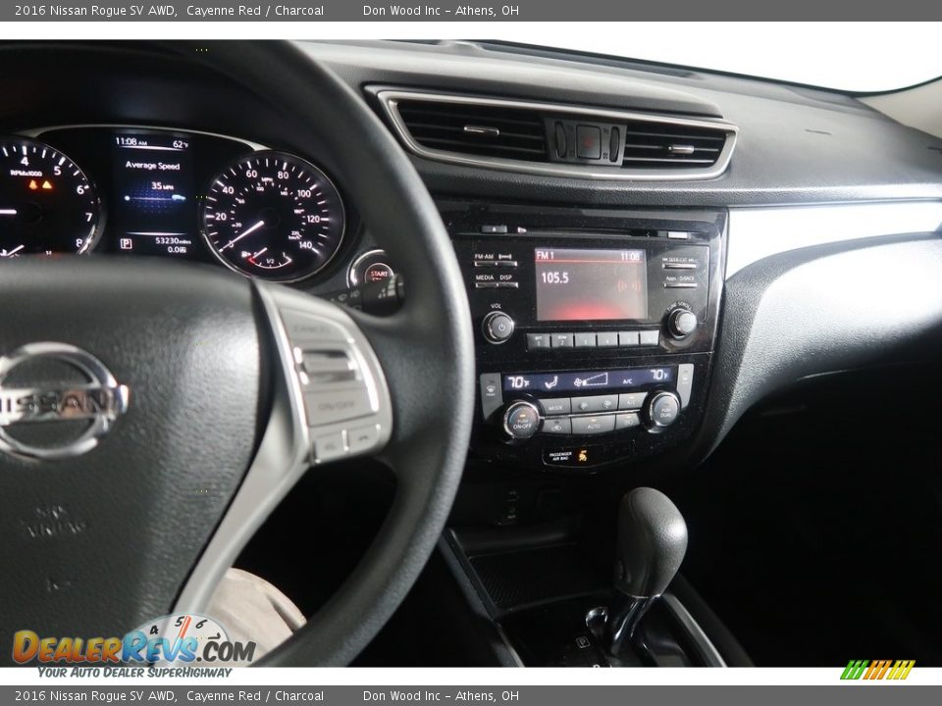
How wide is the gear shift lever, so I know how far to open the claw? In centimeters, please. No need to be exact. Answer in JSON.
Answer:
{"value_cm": 5}
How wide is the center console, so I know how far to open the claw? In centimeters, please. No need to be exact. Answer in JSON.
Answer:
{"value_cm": 23}
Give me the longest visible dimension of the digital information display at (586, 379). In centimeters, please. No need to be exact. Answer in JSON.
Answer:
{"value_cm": 15}
